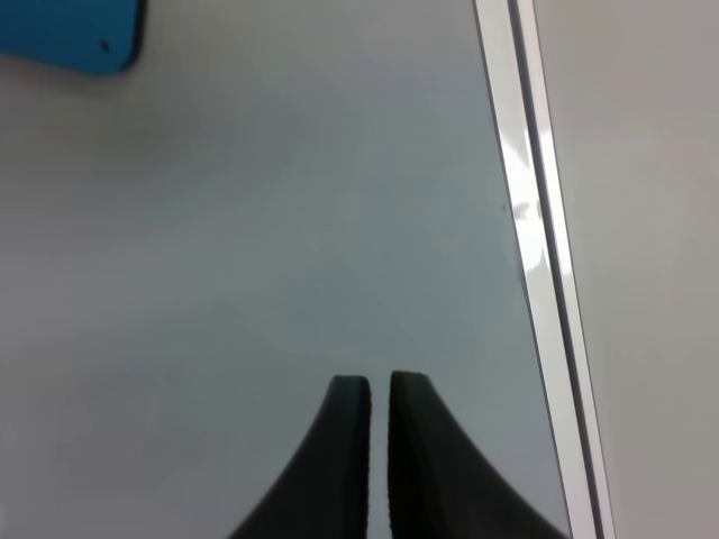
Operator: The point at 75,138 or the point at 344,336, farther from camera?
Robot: The point at 344,336
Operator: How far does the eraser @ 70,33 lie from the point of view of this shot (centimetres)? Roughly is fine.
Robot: Roughly 20 centimetres
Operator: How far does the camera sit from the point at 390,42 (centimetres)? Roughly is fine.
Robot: Roughly 22 centimetres
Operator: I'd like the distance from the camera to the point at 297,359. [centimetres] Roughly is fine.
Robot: Roughly 25 centimetres
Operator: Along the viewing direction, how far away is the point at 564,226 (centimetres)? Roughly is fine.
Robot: Roughly 25 centimetres
